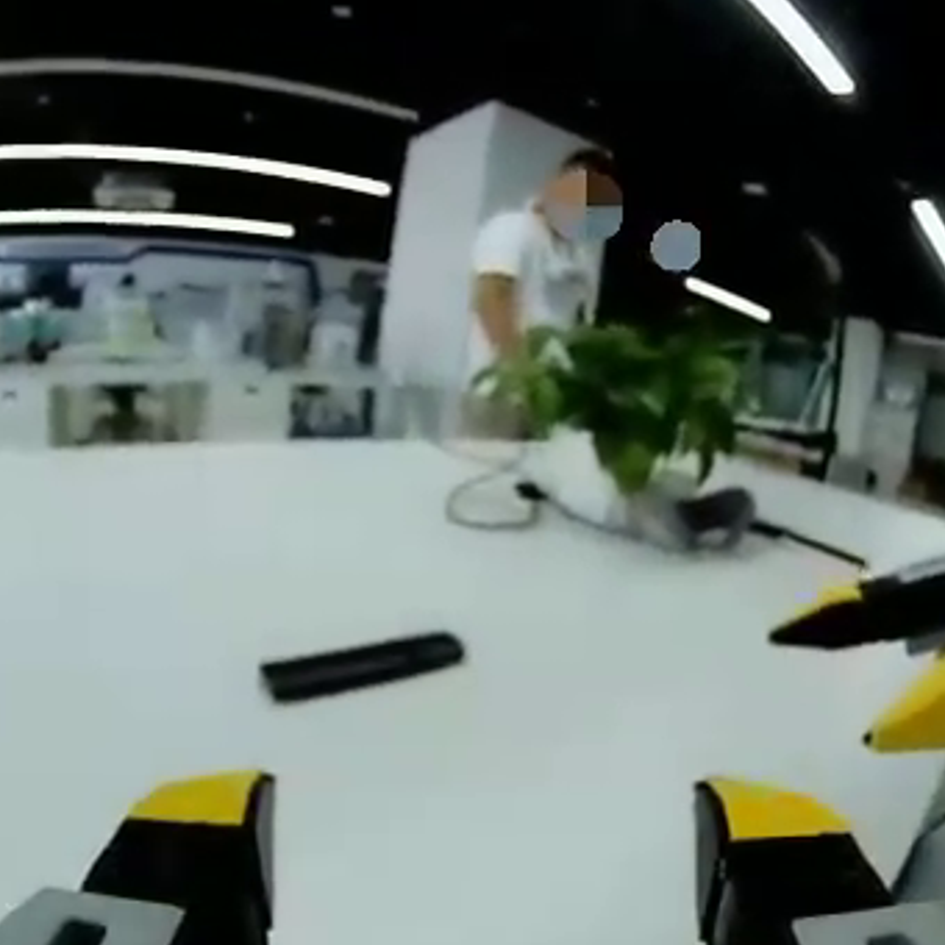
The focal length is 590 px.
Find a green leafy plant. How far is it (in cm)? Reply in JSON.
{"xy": [657, 396], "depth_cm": 69.6}
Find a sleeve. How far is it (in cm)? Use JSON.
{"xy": [501, 234], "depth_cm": 160.9}
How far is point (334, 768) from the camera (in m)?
0.292
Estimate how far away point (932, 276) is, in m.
3.127
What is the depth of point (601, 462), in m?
0.794
